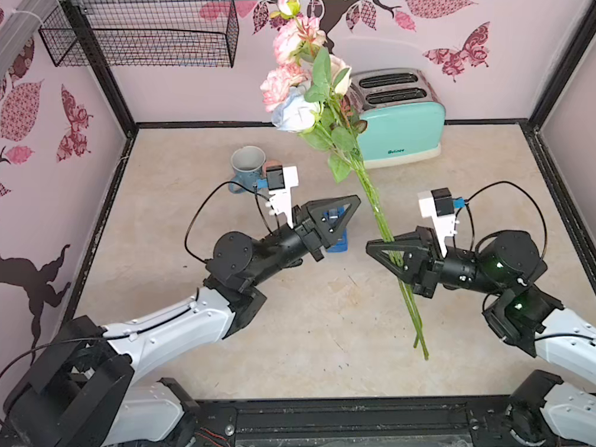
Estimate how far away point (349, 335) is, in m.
0.863
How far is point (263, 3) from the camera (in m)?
0.998
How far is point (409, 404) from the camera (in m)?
0.787
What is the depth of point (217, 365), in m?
0.829
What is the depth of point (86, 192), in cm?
105.7
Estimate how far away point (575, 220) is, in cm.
108.8
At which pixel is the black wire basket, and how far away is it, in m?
(77, 31), 0.980 m
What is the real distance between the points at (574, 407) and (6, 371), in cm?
71.3
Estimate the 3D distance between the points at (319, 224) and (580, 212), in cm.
81.0
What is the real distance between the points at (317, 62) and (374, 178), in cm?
62.7
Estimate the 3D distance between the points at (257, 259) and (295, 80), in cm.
24.4
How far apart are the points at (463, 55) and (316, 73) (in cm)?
73.9
